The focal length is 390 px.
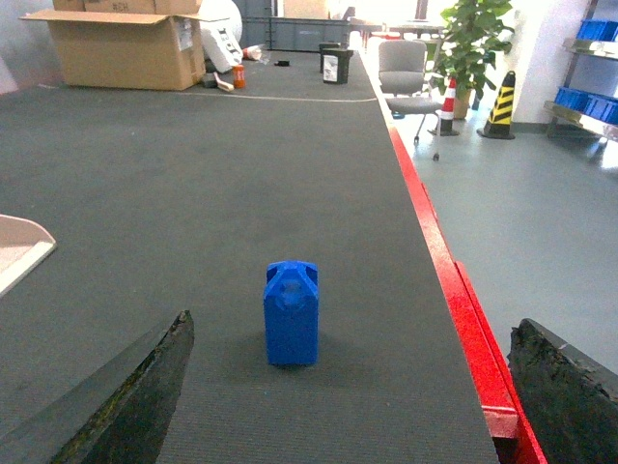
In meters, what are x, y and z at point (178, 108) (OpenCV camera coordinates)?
(-0.425, -0.406, 1.196)

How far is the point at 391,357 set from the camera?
362mm

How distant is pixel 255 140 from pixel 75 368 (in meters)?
0.706

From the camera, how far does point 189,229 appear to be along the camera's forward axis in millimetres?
566

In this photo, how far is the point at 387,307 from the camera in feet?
1.388

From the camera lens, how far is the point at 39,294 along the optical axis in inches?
17.09

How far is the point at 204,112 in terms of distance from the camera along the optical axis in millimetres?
1168

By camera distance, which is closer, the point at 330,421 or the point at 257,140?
the point at 330,421

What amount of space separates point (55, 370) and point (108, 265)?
169mm

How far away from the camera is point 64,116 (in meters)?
1.094

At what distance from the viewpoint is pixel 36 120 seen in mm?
1046

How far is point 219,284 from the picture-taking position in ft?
1.490

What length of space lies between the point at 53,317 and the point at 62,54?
1.408 meters

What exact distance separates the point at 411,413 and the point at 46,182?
727 millimetres

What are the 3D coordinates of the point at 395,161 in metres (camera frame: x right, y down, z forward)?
(0.175, -0.171, 0.850)

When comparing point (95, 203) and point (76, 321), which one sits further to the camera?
point (95, 203)

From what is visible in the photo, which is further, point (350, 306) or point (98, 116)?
point (98, 116)

